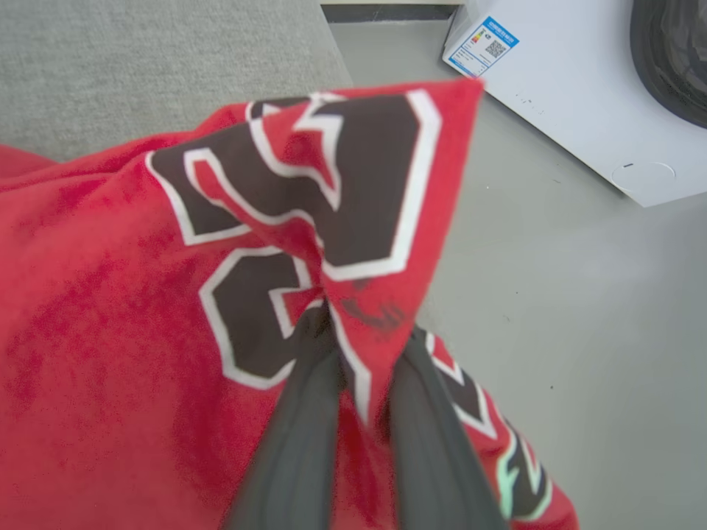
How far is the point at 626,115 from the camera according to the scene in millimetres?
600

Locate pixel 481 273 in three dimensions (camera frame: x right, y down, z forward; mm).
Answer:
(215, 14, 606)

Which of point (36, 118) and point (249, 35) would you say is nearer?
point (36, 118)

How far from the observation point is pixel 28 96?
0.383 ft

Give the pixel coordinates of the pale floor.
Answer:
[590,309]

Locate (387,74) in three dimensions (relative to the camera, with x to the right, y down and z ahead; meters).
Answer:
(0.059, -0.328, 0.614)

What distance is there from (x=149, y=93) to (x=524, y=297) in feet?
2.06

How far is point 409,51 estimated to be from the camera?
0.64m

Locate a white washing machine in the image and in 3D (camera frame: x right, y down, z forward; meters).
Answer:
(574,110), at (0.400, -0.281, 0.637)

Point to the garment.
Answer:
(74, 294)

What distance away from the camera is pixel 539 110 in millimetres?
666

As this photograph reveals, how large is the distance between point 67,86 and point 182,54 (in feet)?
0.14

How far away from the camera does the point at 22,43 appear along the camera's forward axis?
0.12 m

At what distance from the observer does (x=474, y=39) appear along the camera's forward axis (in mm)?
600

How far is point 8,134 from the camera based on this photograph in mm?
112

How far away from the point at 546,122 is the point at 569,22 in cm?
19.3

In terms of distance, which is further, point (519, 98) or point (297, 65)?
point (519, 98)

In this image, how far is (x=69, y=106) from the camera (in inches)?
4.78

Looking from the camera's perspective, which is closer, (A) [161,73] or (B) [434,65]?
(A) [161,73]
